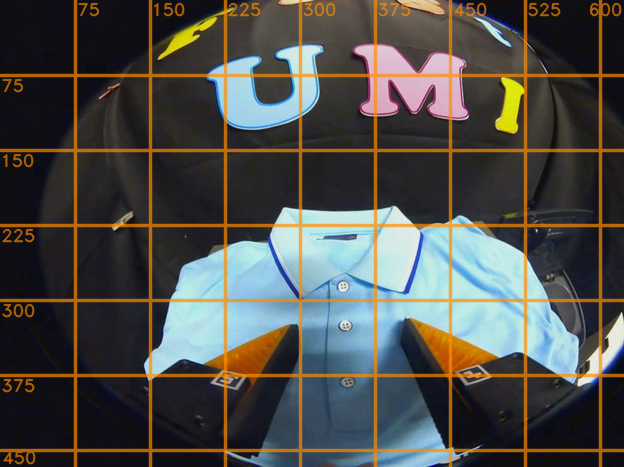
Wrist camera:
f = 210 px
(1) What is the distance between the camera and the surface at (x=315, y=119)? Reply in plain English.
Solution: Seen from the camera, the surface at (x=315, y=119) lies at a depth of 51.7 centimeters.
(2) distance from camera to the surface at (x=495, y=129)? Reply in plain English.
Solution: The distance between the lens and the surface at (x=495, y=129) is 45.9 centimeters.
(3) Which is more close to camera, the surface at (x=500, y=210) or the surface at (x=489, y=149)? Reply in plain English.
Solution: The surface at (x=500, y=210) and the surface at (x=489, y=149) differ in depth, and the closer of them is the surface at (x=489, y=149).
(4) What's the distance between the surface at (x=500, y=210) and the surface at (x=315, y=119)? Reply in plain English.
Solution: The direct distance between the surface at (x=500, y=210) and the surface at (x=315, y=119) works out to 89.3 centimeters.
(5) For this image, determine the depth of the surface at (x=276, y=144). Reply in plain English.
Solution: The surface at (x=276, y=144) appears at a camera distance of 56.3 centimeters.
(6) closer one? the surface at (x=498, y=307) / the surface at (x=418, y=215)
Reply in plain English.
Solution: Comparing the surface at (x=498, y=307) with the surface at (x=418, y=215), the nearer to the camera is the surface at (x=498, y=307).
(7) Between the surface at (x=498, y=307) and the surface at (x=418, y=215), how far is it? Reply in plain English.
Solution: The Euclidean distance from the surface at (x=418, y=215) to the surface at (x=498, y=307) measures 66.8 centimeters.
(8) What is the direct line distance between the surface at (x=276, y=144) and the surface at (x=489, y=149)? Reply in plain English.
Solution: The vector from the surface at (x=276, y=144) to the surface at (x=489, y=149) has a length of 74.3 centimeters.
